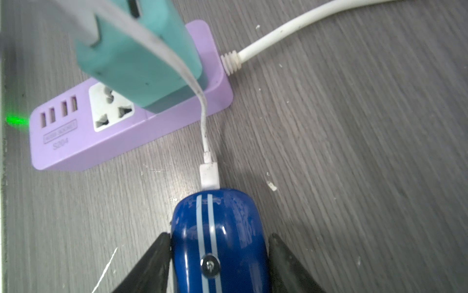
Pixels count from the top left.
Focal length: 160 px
What is the remaining forward travel for the fingers to reach the teal adapter?
Around 0.7 cm forward.
What is the remaining forward travel for the fingers to reach the purple power strip?
Around 4.1 cm forward.
Horizontally speaking, is the purple power strip right of the tool tip?
no
Which way is the teal adapter, left or right of the gripper jaws?
I'd say left.
